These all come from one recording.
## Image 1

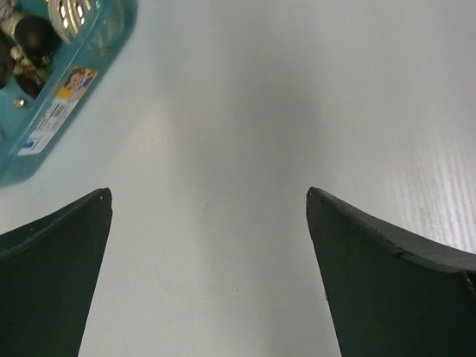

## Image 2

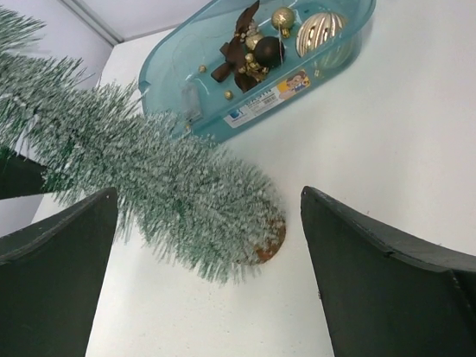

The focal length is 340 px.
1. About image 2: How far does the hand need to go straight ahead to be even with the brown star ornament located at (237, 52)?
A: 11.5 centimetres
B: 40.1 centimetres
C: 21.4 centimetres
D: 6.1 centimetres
B: 40.1 centimetres
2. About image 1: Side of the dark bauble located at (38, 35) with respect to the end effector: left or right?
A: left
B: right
A: left
